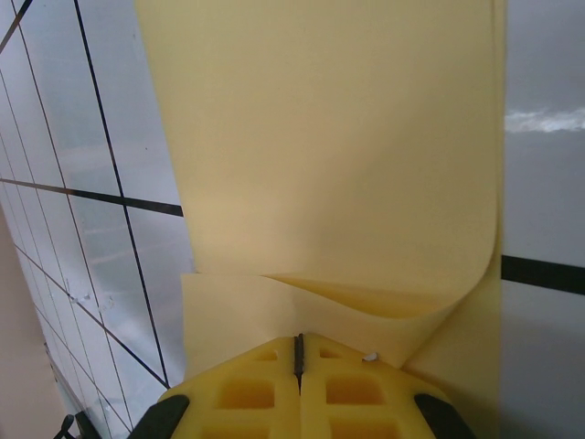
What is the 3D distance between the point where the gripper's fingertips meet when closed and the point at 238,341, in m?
0.03

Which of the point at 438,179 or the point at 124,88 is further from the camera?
the point at 124,88

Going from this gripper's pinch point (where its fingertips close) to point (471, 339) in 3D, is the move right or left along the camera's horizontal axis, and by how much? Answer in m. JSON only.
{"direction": "right", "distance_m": 0.029}

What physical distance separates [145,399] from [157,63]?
0.21 metres

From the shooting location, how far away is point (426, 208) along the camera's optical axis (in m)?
0.06

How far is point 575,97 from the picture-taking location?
0.04m

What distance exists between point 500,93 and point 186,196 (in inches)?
3.70

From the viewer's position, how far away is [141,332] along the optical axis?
0.643 feet

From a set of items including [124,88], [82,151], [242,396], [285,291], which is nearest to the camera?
[242,396]

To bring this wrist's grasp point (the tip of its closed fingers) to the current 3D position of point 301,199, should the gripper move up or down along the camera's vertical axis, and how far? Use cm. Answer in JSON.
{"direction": "up", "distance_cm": 4.0}

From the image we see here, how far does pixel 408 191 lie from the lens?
0.204 feet

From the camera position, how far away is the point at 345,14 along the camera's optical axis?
0.203 feet

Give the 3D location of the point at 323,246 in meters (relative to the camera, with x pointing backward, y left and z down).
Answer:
(-0.081, -0.007, 0.005)

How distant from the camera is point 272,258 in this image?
0.311 ft

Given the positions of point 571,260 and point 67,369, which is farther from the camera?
point 67,369

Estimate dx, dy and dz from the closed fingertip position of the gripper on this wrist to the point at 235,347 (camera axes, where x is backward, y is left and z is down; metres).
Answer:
(-0.027, 0.021, 0.007)

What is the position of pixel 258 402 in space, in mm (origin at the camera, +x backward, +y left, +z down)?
(-73, 7, 36)

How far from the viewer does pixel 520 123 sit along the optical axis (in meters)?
0.05

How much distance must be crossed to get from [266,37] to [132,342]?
19.8cm

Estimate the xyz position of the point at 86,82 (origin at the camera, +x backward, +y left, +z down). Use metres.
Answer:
(-0.156, 0.090, -0.061)

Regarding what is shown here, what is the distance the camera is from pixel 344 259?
0.253 ft

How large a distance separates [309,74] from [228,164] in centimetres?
3.6

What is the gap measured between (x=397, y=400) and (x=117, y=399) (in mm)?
307

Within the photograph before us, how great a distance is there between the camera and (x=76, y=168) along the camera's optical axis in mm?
202

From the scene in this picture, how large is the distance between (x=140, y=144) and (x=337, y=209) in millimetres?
92

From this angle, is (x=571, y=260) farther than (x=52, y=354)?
No

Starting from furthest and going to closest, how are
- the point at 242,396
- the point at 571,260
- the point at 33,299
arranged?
the point at 33,299, the point at 242,396, the point at 571,260
